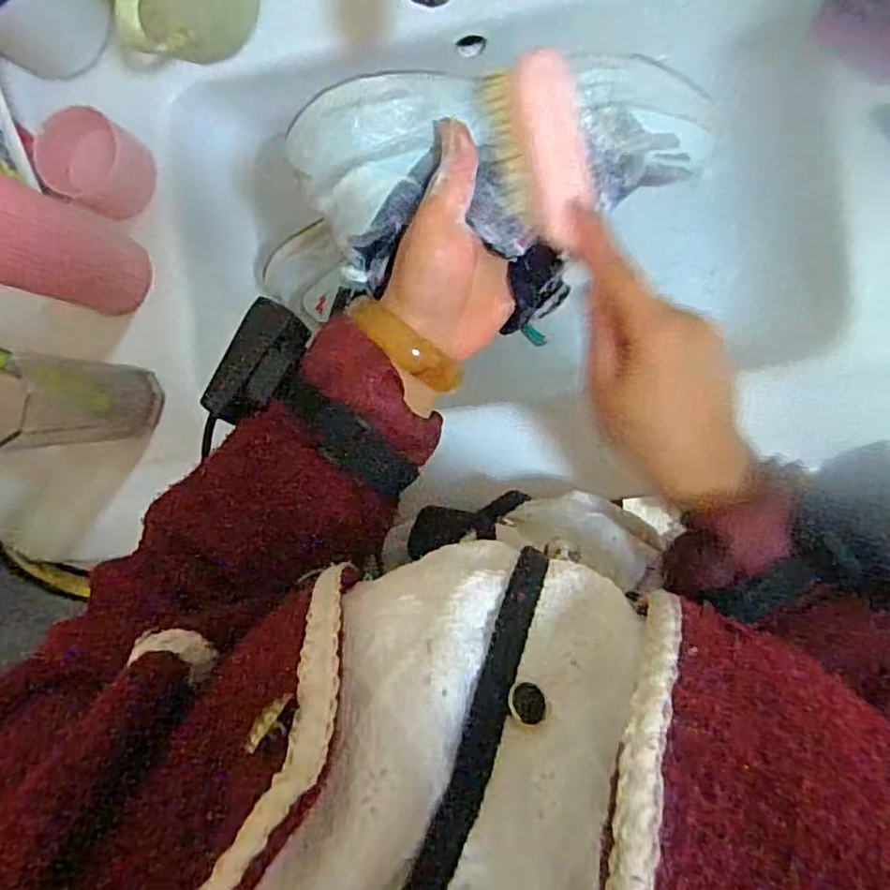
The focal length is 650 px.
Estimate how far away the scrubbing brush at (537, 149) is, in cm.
33.5
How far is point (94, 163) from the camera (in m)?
0.45
